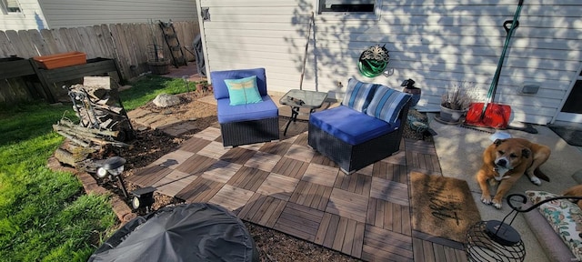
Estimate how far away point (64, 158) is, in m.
3.645
